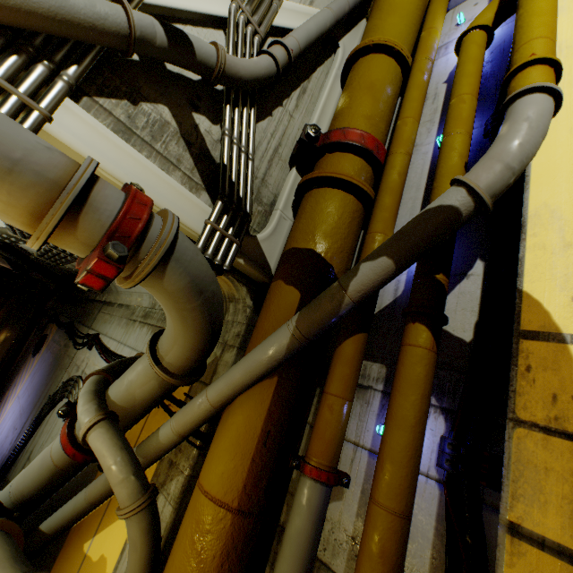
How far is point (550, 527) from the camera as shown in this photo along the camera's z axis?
48.9 inches

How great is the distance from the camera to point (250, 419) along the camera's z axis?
229 cm

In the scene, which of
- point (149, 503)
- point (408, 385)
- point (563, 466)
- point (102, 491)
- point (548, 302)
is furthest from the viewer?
point (102, 491)

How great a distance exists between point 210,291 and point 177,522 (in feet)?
7.49

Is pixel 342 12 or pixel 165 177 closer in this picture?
pixel 165 177

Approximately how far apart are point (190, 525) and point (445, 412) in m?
2.07

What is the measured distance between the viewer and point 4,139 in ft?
4.57

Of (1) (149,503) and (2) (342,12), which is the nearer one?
(1) (149,503)

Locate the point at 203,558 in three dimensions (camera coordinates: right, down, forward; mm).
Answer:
(-579, 1901, 2004)

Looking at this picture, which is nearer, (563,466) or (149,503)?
(563,466)

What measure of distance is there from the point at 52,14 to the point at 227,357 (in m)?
2.92

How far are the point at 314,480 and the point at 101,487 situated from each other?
7.85 ft

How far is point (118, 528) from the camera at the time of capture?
121 inches

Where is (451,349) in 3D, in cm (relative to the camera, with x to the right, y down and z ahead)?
(127, 49, 221)

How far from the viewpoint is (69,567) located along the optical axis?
3322 millimetres

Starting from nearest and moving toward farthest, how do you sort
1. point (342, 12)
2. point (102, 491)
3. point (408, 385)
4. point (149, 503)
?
point (408, 385), point (149, 503), point (102, 491), point (342, 12)

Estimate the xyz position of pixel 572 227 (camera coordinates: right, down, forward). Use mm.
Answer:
(1677, -344, 1680)

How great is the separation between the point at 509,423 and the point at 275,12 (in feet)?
14.4

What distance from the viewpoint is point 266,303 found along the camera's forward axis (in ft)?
9.15

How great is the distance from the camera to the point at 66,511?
10.3 ft

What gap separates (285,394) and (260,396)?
0.65 ft

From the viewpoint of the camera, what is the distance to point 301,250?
281 cm

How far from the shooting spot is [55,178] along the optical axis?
1526 millimetres
